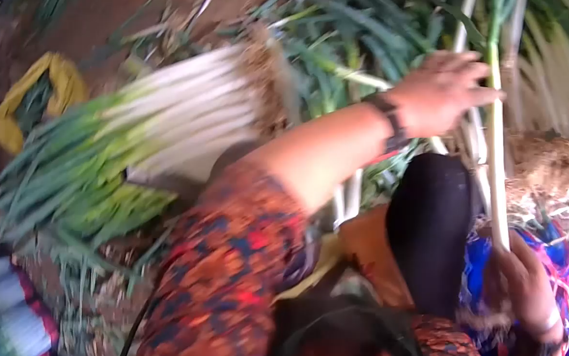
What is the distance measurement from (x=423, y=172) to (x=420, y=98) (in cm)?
9.7

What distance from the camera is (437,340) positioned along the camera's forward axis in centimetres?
24.2

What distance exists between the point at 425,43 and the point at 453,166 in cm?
54.5

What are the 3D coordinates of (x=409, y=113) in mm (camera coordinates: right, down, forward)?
(127, -71, 286)

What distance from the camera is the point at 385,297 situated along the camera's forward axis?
0.353m

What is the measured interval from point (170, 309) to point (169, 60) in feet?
3.647

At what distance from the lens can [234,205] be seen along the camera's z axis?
22.8cm

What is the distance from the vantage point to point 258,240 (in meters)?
0.222

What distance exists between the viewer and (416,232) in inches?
13.21

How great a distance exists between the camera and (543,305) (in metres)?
0.215

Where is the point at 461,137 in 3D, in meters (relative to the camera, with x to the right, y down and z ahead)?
(0.471, -0.124, 0.702)

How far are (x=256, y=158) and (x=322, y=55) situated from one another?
711 millimetres

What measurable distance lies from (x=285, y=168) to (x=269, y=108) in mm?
298

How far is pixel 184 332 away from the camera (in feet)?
0.509

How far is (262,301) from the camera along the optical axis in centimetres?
19.9

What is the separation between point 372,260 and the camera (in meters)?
0.404

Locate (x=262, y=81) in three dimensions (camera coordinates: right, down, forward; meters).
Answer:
(-0.047, -0.178, 0.532)
